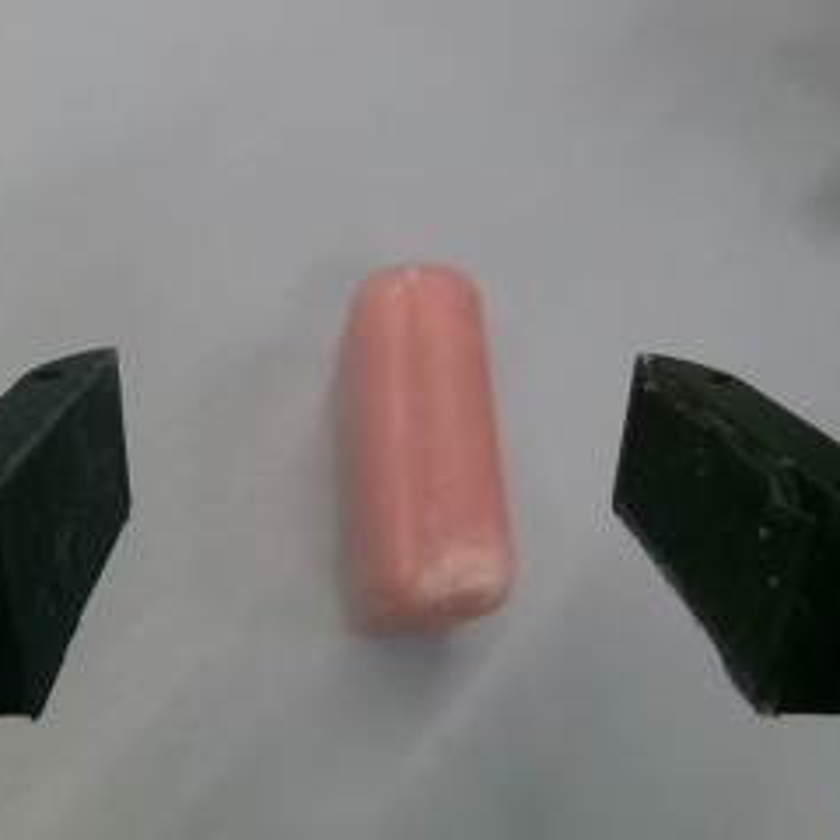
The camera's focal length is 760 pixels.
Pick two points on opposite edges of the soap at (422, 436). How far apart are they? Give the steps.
Real size ≈ 7.8 cm
Endpoints: (415, 264), (431, 627)
Apparent size = sqrt((431 - 415)^2 + (627 - 264)^2) = 363 px
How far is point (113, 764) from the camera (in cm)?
17.7
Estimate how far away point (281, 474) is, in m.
0.20
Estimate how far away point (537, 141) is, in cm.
25.0
